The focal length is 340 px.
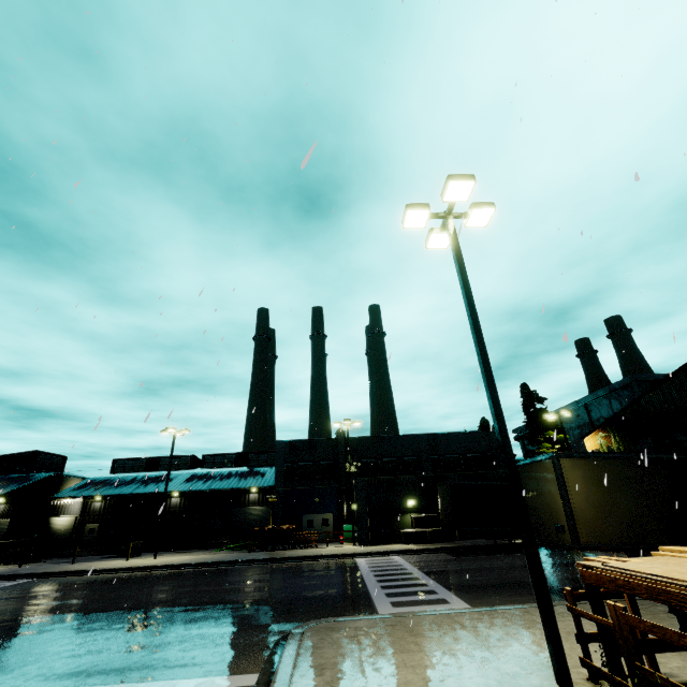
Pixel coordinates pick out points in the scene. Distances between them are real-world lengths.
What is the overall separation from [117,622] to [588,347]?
7057cm

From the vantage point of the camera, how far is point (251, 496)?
42500mm

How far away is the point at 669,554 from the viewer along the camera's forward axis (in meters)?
5.79

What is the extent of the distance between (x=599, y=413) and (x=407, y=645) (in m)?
54.7

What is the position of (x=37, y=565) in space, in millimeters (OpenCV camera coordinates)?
(-25539, 18472, 28625)

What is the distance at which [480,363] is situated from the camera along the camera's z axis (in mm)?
7602

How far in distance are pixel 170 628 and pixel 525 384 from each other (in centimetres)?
3689

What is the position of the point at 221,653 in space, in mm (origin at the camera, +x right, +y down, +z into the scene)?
(-2857, 7262, 8055)

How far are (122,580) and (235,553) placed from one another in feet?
31.4

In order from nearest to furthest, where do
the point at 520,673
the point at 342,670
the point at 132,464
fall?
the point at 520,673 < the point at 342,670 < the point at 132,464

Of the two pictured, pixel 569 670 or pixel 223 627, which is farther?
pixel 223 627

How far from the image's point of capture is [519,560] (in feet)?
59.7

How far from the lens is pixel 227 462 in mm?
47188

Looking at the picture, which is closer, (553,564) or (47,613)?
(47,613)

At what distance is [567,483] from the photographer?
11102mm

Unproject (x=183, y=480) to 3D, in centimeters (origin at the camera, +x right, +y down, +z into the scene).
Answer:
(-1892, 1614, 4050)

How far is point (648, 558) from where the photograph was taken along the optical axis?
569cm

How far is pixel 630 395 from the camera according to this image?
144 ft

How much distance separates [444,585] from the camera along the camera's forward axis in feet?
44.5

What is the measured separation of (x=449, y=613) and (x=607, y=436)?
27002 mm

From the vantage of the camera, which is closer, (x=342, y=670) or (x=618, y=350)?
(x=342, y=670)

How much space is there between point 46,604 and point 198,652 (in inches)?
440

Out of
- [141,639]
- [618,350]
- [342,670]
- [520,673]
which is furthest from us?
[618,350]
